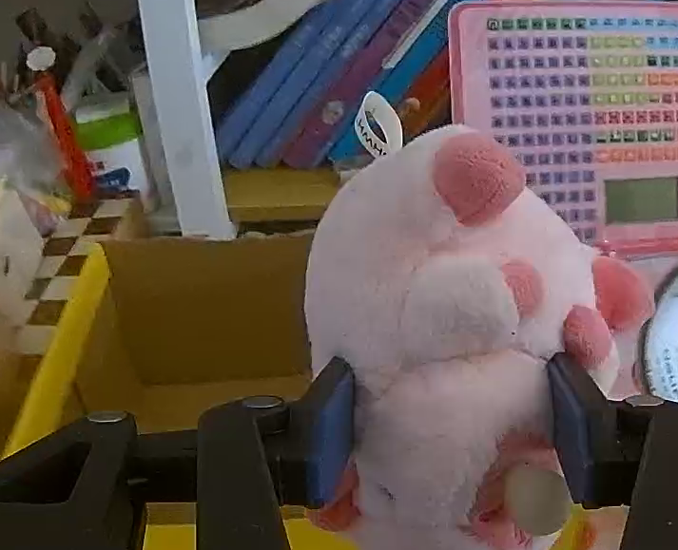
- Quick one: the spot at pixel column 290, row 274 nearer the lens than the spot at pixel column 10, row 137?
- yes
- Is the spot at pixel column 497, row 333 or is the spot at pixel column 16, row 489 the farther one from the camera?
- the spot at pixel column 497, row 333
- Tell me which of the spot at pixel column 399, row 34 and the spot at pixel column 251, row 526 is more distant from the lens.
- the spot at pixel column 399, row 34
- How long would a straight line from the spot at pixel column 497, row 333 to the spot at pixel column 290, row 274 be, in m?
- 0.301 metres
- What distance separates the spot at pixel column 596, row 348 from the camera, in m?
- 0.147 metres
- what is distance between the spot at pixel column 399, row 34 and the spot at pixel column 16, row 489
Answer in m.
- 0.562 metres
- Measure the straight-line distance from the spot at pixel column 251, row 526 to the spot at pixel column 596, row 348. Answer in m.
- 0.099 metres
